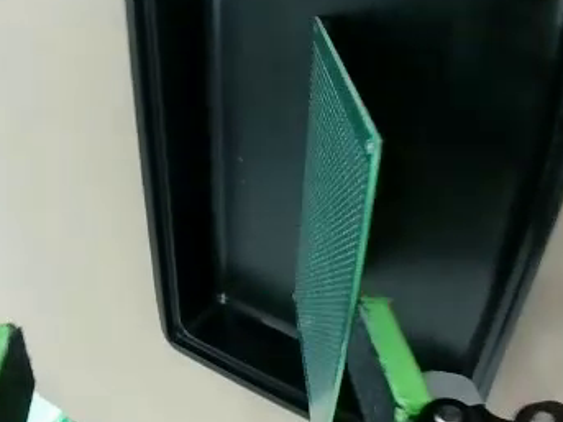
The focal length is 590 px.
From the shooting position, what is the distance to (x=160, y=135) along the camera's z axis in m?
0.200

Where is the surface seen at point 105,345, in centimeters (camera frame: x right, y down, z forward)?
(-11.1, 8.7, 36.2)

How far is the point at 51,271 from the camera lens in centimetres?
35.2

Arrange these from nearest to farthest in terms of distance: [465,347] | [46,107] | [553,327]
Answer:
[553,327] < [465,347] < [46,107]

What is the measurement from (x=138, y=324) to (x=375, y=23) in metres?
0.225

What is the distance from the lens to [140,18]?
0.572ft

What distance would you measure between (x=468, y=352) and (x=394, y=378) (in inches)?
4.11

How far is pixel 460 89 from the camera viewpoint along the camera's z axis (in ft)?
0.537

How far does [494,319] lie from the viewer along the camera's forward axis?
0.169 m

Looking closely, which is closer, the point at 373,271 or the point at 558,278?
the point at 558,278

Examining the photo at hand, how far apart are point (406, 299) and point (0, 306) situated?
350 millimetres

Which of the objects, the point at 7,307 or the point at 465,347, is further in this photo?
the point at 7,307

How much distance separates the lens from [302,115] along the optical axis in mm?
197

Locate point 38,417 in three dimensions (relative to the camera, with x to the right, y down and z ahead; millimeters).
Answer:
(-336, 298, 759)

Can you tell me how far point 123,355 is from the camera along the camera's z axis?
0.356m

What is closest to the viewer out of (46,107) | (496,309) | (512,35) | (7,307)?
(512,35)

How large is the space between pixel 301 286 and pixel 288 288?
0.064 ft

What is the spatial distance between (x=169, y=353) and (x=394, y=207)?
18.2 cm

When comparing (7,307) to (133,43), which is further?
(7,307)

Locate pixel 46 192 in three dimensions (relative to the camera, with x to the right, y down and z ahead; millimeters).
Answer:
(-129, -9, 311)

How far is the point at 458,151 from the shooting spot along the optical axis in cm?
17.4

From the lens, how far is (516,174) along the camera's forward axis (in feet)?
0.550

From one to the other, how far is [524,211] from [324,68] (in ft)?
0.230
